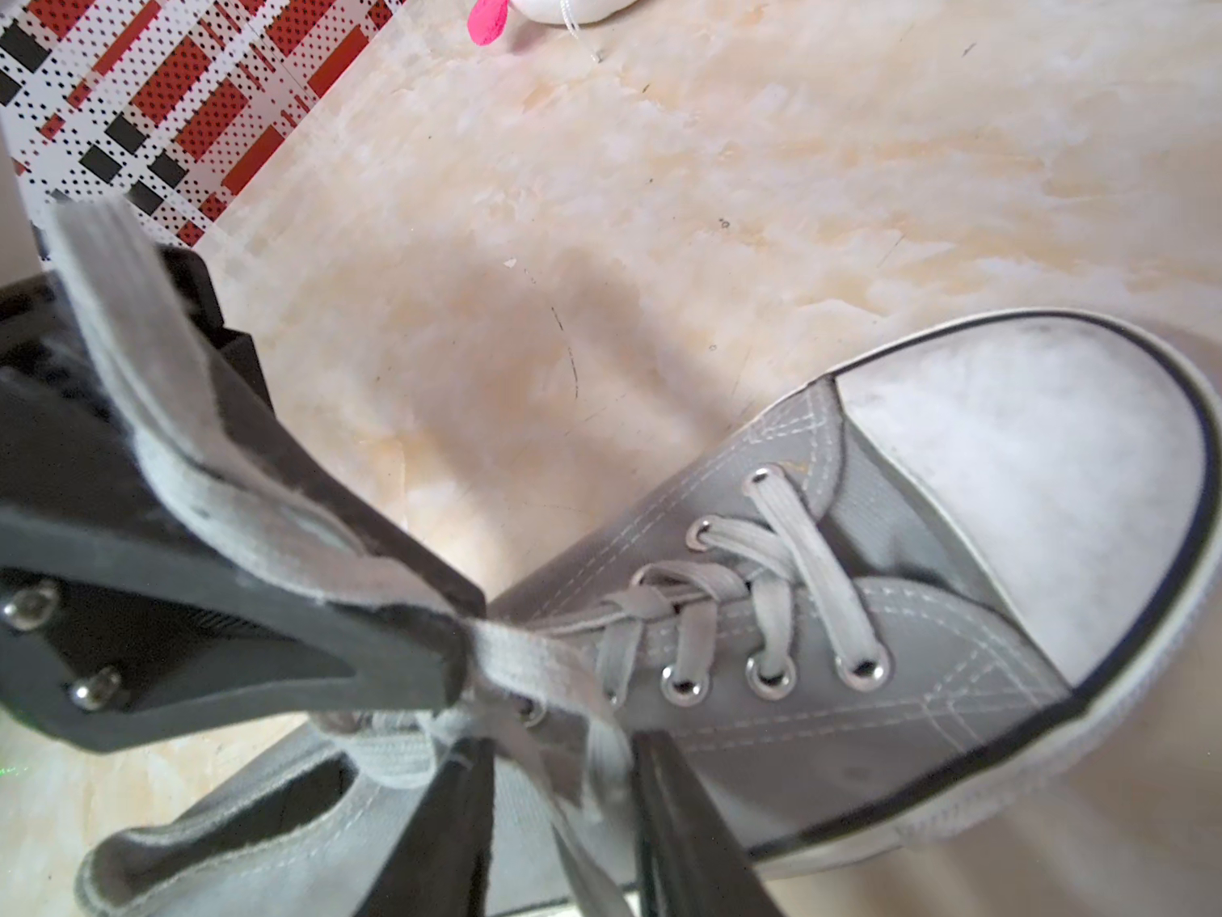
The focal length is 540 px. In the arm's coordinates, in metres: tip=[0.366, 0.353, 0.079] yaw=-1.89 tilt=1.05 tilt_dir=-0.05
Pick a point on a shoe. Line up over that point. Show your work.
Shoe: pixel (891, 605)
Where the gripper would land: (658, 788)
Error right in the image ≈ 0.060 m
Error up in the image ≈ 0.027 m
Image right, in the arm's axes = (cos(yaw), sin(yaw)) = (cos(-1.89), sin(-1.89)) = (-0.314, -0.949)
Image up, in the arm's axes = (-sin(yaw), cos(yaw)) = (0.949, -0.314)
Move = error right × image right + error up × image up = 0.060 × (-0.314, -0.949) + 0.027 × (0.949, -0.314) = (0.007, -0.065) m
Goal = tip + move = (0.366, 0.353) + (0.007, -0.065) = (0.373, 0.288) m
Distance to move = √(0.007² + (-0.065)²) = 0.065 m
Lined up before moving (within 0.02 m)? 0.065 ≥ 0.02, so no
